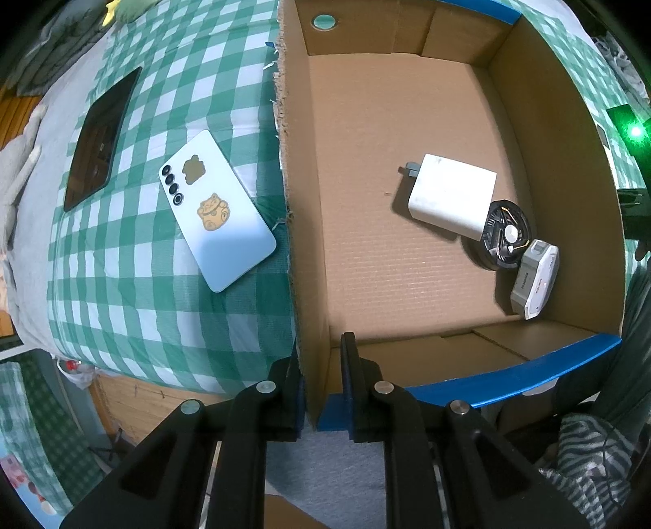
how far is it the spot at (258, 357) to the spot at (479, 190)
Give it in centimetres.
21.4 centimetres
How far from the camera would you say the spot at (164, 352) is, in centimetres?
20.8 centimetres
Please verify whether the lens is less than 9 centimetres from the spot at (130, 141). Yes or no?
no
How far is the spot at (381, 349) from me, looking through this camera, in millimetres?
174 millimetres
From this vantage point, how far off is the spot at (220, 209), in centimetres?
19.5 centimetres
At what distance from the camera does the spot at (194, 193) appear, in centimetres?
19.8 centimetres
